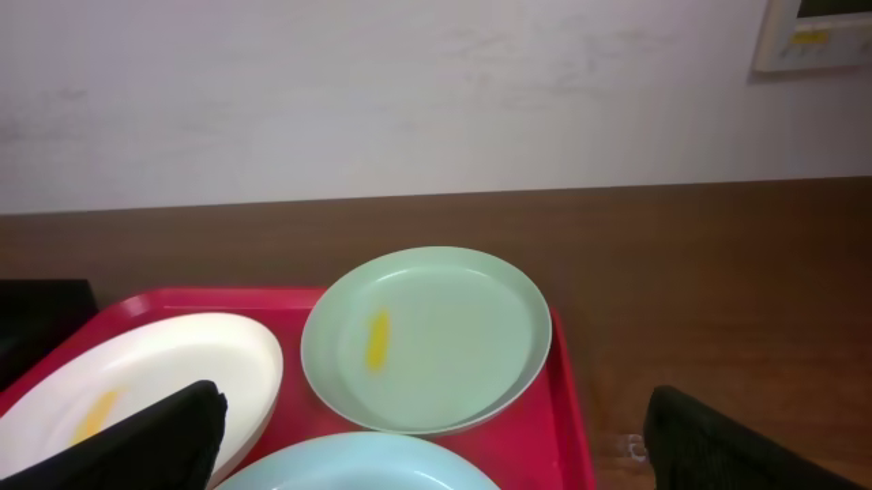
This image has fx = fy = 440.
- How far away along the pointing direction is the red tray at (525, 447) from the gripper fingertips? Give it in cm. Reply in plain English.
- 12.2 centimeters or so.
- How far ahead of the fingertips is the plate at (215, 347), measured along the gripper's pointing direction? Give it in cm. Reply in plain English.
- Around 21.8 centimeters forward.
- Move the end effector until it points at the red tray — how far in each direction, sideways and vertical? Give it in cm. Reply in plain English.
- 5.6 centimeters to the right and 15.4 centimeters down, roughly.
- Would the gripper have to move left or right to meet the plate at (215, 347)? Reply in plain English.
- That's left.
